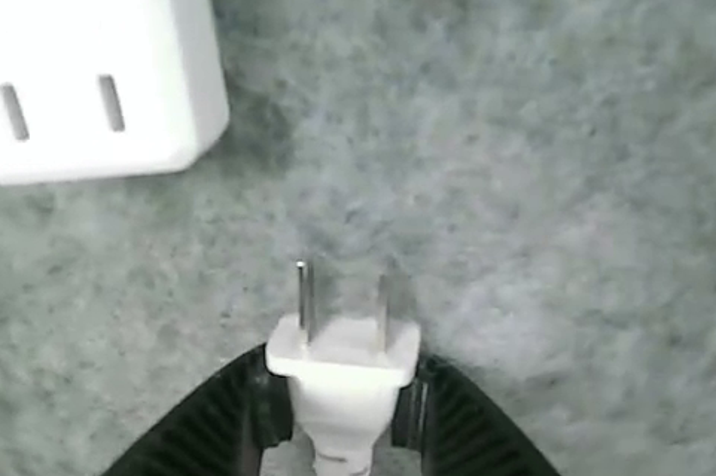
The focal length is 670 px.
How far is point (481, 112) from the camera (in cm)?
9.7
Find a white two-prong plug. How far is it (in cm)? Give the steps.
Location: (349, 366)
Edge pixels: (267, 361), (394, 408)
Apparent span = √((394 − 267)² + (408 − 361)²) = 135 px
Physical span ≈ 2.2 cm
Distance from the camera = focal length × physical span ÷ apparent span = 670 × 2.2 ÷ 135 = 10.9 cm
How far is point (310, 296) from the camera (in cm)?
10.9
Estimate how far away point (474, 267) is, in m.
0.108
